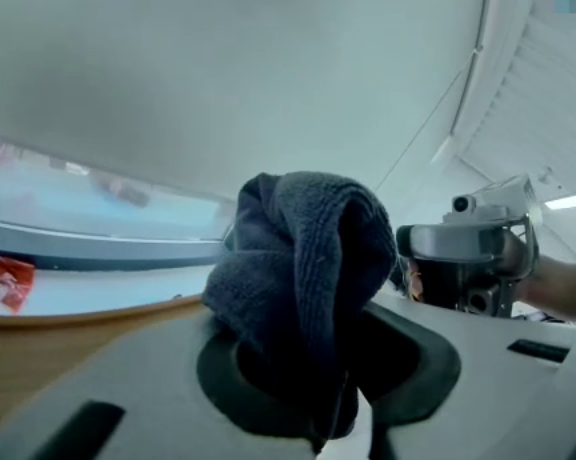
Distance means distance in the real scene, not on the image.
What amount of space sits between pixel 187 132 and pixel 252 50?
189 millimetres

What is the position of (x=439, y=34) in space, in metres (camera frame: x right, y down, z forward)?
(0.673, -0.875, 0.480)

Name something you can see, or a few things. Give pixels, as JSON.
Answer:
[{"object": "red packet", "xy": [10, 279]}, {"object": "cloth", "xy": [303, 279]}]

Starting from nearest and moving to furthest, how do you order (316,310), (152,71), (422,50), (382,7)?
(316,310) → (152,71) → (382,7) → (422,50)

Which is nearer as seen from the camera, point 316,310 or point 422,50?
point 316,310

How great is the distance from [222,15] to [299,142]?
1.171ft

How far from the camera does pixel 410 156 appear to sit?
1430 millimetres

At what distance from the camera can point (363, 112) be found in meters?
0.598

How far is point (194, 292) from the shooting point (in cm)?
66.8

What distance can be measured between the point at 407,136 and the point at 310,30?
107.4cm

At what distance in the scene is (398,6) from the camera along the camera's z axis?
0.306 m

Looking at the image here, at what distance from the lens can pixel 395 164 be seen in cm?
126.3

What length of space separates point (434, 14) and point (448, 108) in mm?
1379

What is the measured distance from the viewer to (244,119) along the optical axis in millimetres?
369

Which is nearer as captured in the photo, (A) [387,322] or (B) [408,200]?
(A) [387,322]

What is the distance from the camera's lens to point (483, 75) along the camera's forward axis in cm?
101.0

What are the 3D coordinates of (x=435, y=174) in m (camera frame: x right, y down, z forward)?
(2.388, -0.836, 2.649)

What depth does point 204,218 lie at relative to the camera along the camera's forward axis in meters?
0.778
